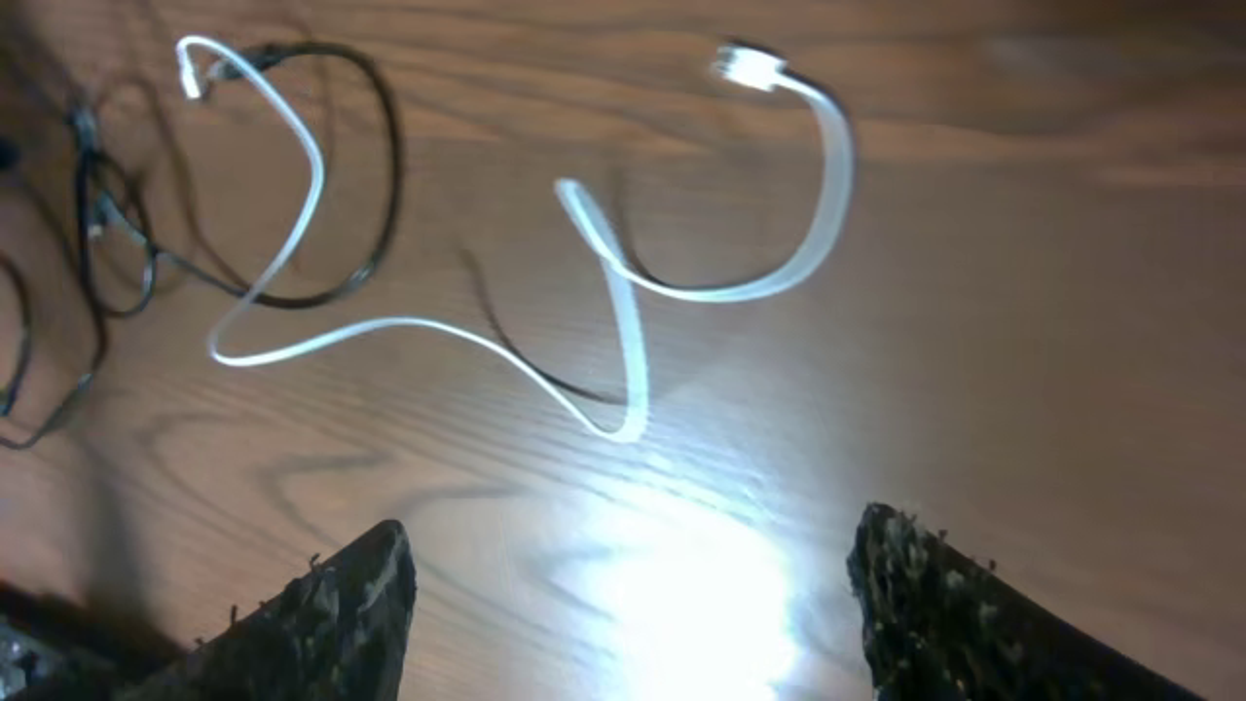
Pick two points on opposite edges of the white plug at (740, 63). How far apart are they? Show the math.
Actual span ≈ 2.8 cm
Edge pixels: (718, 56), (779, 77)
Span in the image = √((779 − 718)² + (77 − 56)²) = 65 px
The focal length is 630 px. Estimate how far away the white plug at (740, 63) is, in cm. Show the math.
Depth = focal length × actual span ÷ span in the image = 630 × 2.8 ÷ 65 = 27.1 cm
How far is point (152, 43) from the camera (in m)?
0.378
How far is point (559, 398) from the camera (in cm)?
32.2
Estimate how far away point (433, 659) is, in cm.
37.8
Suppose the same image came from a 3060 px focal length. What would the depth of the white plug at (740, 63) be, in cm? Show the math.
Depth = focal length × actual span ÷ span in the image = 3060 × 2.8 ÷ 65 = 131.8 cm
